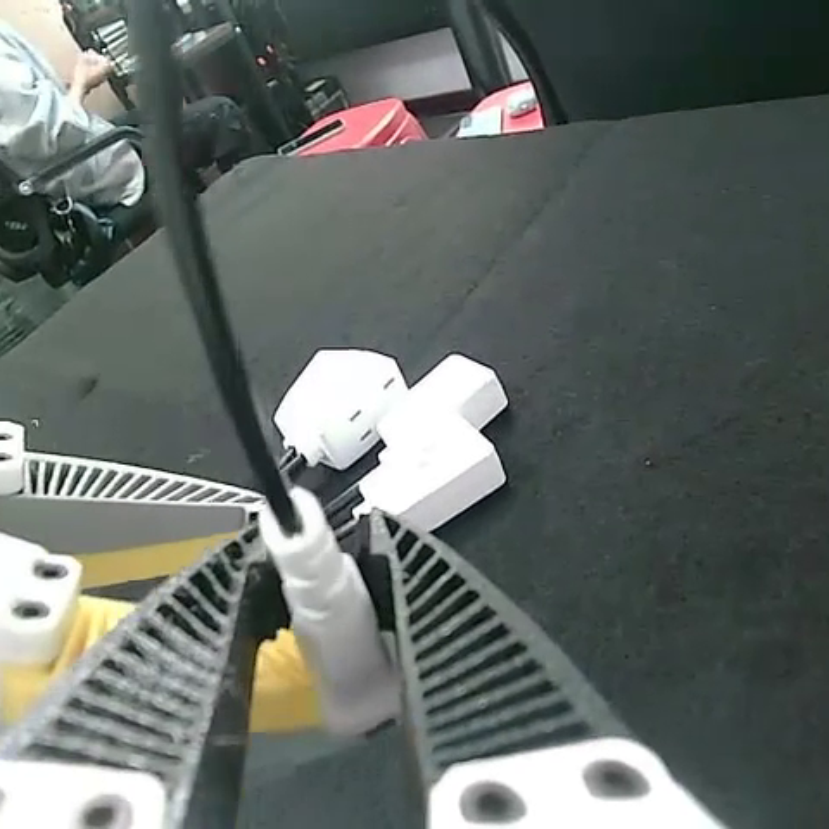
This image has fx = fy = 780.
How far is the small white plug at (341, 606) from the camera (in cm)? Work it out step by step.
Real span ≈ 1.2 cm
Endpoints: (292, 623), (369, 597)
Span in the image = √((369 − 292)² + (623 − 597)²) = 81 px
Distance = focal length × real span / span in the image = 780 × 1.2 / 81 = 11.6 cm
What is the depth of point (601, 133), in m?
0.423
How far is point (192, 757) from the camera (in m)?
0.080
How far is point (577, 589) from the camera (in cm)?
23.6
